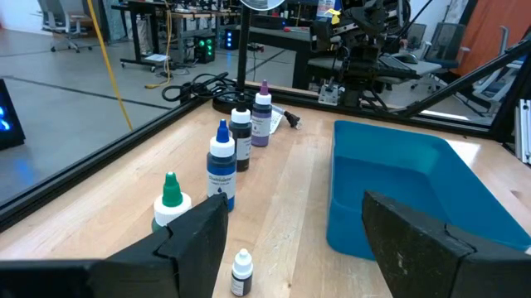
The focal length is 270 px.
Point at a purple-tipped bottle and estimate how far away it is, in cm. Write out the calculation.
Pixel: (262, 108)
Edge pixels: (258, 146), (264, 80)
Apparent size = √((264 - 258)² + (146 - 80)²) = 66 px
Physical size ≈ 12.3 cm
Distance from the camera = focal length · physical size / apparent size = 270 · 12.3 / 66 = 50.3 cm
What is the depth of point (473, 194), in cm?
34.5
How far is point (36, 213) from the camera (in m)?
0.312
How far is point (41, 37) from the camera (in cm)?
447.1
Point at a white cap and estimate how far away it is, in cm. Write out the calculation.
Pixel: (242, 265)
Edge pixels: (242, 249), (242, 279)
Apparent size = 279 - 249 = 30 px
Physical size ≈ 2.6 cm
Distance from the camera = focal length · physical size / apparent size = 270 · 2.6 / 30 = 23.4 cm
